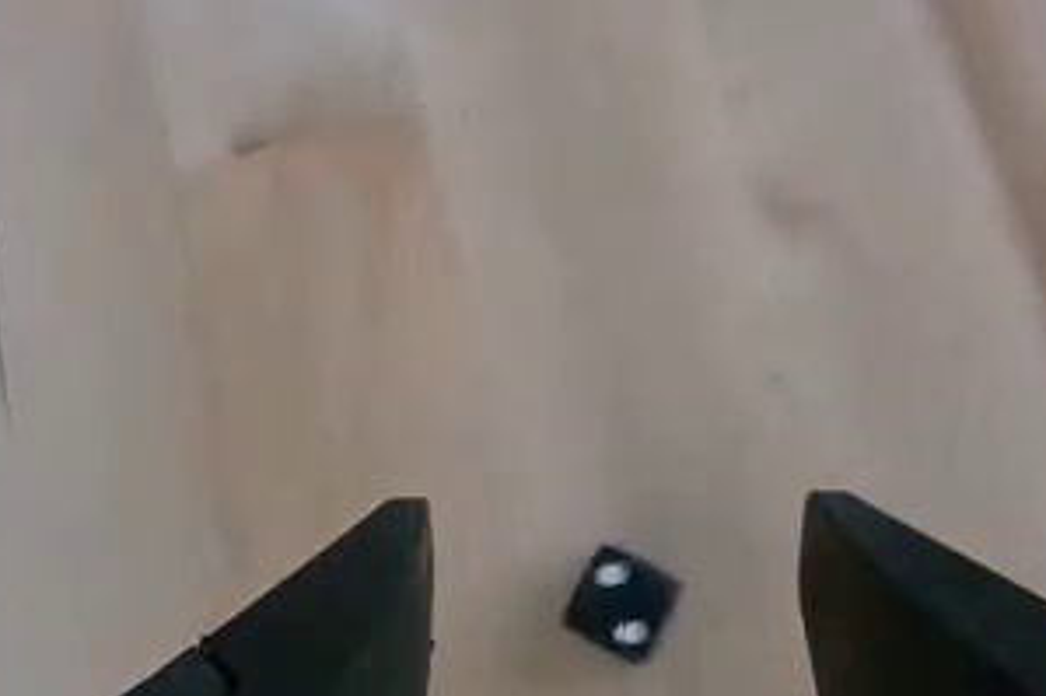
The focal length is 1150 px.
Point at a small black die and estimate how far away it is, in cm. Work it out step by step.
Position in the image: (627, 589)
Opposite edges: (578, 582), (663, 624)
Size in pixels = √((663 - 578)² + (624 - 582)²) = 95 px
True size ≈ 1.4 cm
Depth = focal length × true size / size in pixels = 1150 × 1.4 / 95 = 16.9 cm
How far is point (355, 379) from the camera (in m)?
0.188
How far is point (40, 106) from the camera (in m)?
0.204
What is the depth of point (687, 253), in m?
0.189
